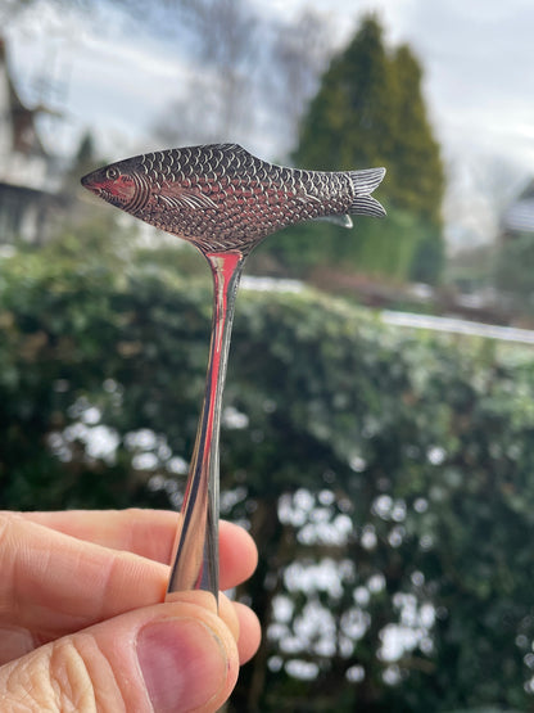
The tapered metal stem located at (206, 445) lies at roughly 19.3cm from the camera.
The range from the camera to the silver fish-shaped utensil located at (225, 237) is 18.9cm.
The surface at (188, 587) lies at roughly 20.2cm from the camera.
Along the camera's viewing axis, the surface at (217, 360) is 19.2cm out.
The direct distance between the surface at (71, 560) and the tapered metal stem located at (206, 445) works out to 5.7cm.
The surface at (86, 599) sits 22.8cm from the camera.
The surface at (71, 560) lies at roughly 22.9cm from the camera.
The direct distance between the silver fish-shaped utensil located at (225, 237) and the surface at (86, 599) works out to 9.3cm.
